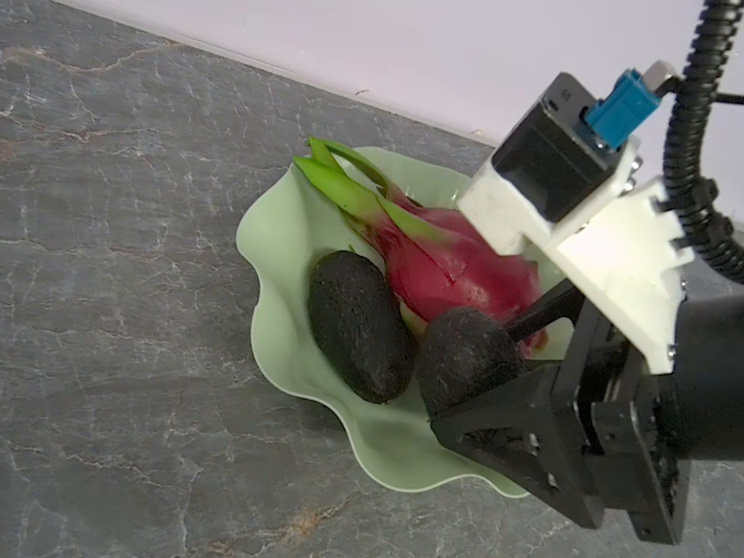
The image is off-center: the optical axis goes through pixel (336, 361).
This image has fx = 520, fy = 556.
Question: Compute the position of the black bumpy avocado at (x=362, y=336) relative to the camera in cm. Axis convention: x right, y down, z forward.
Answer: (0.9, -1.2, 29.8)

